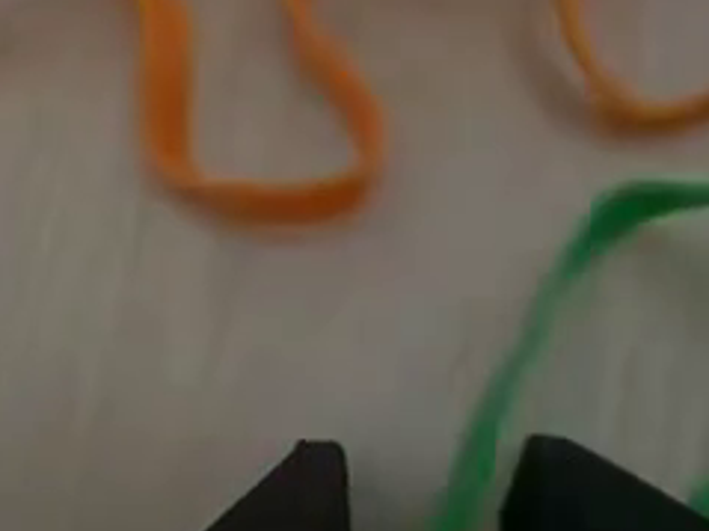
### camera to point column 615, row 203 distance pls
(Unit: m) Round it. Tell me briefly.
The depth is 0.12 metres.

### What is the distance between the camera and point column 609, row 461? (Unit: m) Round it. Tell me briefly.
About 0.11 metres from the camera.

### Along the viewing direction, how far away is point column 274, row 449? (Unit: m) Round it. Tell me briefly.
0.11 metres, roughly.

